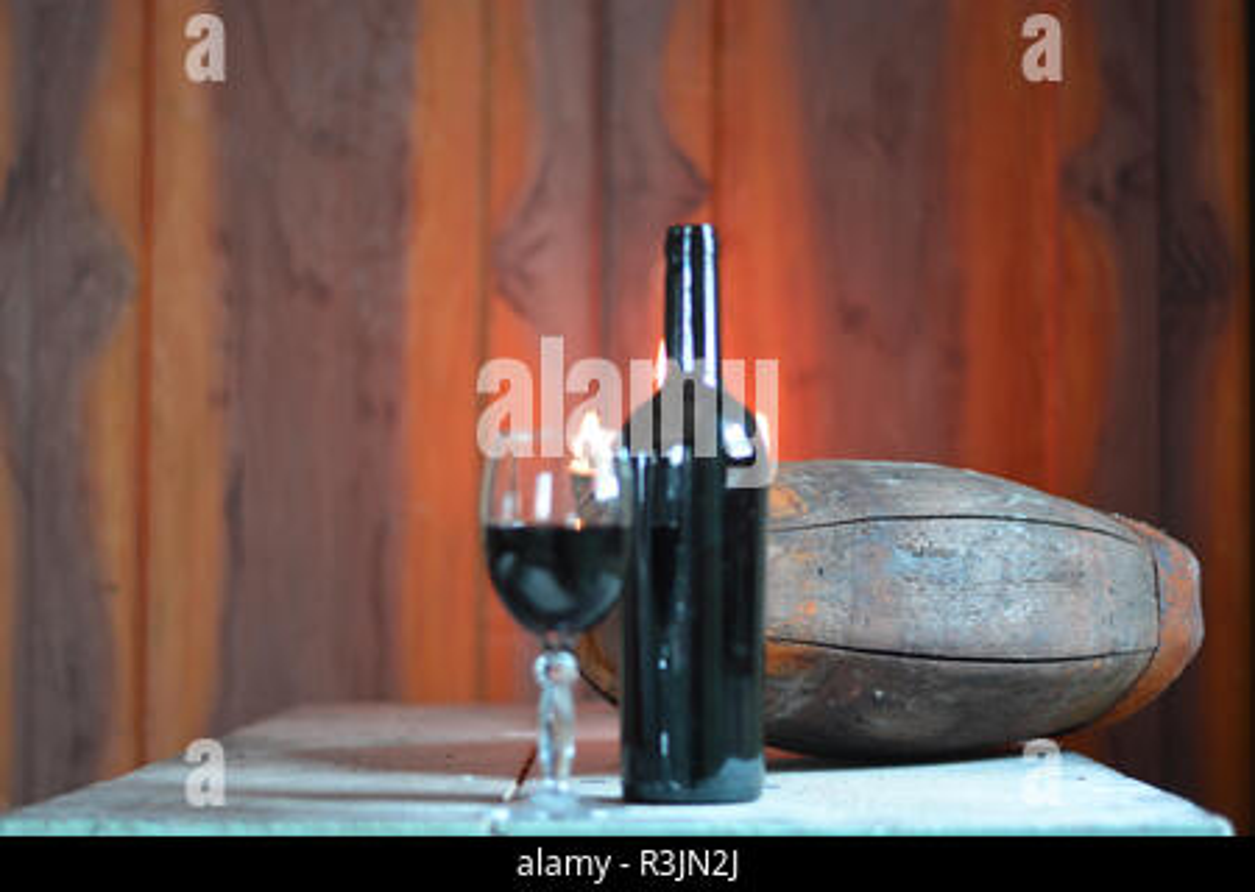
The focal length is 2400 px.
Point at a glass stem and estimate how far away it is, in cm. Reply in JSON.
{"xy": [556, 717], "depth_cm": 121.5}
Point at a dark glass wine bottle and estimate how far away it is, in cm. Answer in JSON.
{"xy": [693, 567], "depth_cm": 125.9}
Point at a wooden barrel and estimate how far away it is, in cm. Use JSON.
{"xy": [955, 611], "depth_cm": 137.4}
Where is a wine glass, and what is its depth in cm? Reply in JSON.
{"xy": [556, 572], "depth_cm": 120.9}
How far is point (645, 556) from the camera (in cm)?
126.2
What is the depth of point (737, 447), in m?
1.27
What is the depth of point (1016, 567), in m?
1.39
